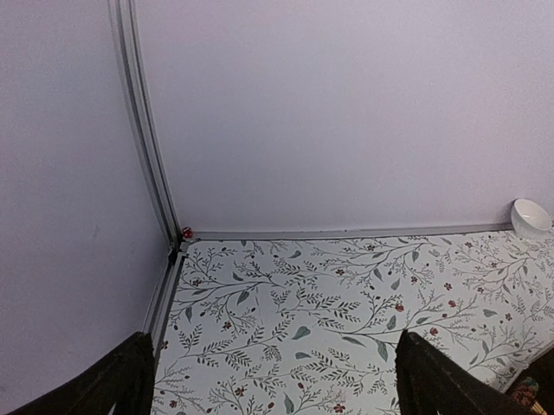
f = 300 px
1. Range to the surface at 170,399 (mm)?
approximately 335 mm
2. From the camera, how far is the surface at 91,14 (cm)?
approximately 28.8 cm
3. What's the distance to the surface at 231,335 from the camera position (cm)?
approximately 42.5 cm
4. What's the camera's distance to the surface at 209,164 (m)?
approximately 0.535 m
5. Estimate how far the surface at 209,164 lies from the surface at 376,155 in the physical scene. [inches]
approximately 12.2 in
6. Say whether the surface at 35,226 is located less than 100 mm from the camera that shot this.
no
